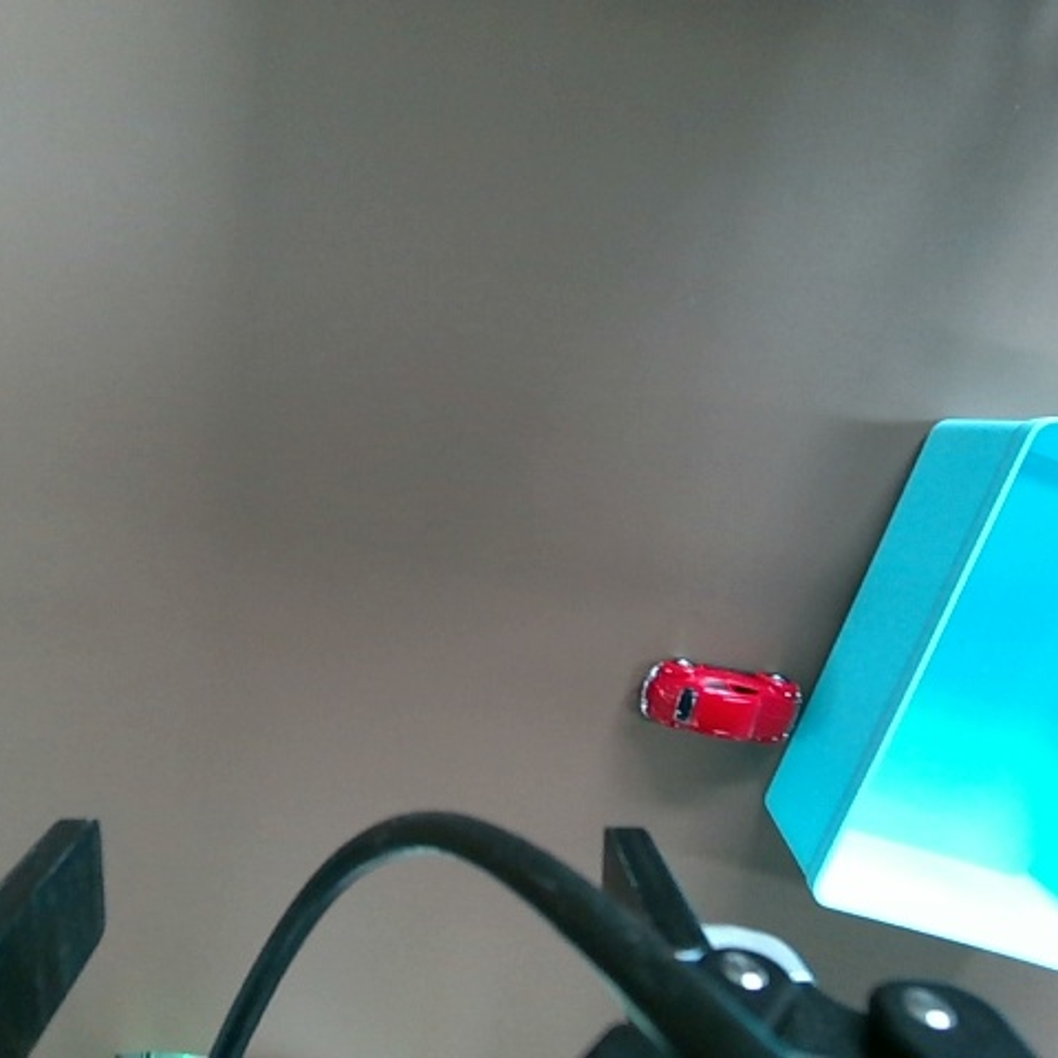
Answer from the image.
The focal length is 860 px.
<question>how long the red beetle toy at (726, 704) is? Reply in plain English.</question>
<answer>I'd say 9.9 cm.</answer>
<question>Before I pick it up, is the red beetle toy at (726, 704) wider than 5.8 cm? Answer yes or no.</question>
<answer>No.</answer>
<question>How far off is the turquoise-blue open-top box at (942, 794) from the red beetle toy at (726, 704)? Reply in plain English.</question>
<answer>~19.2 cm</answer>
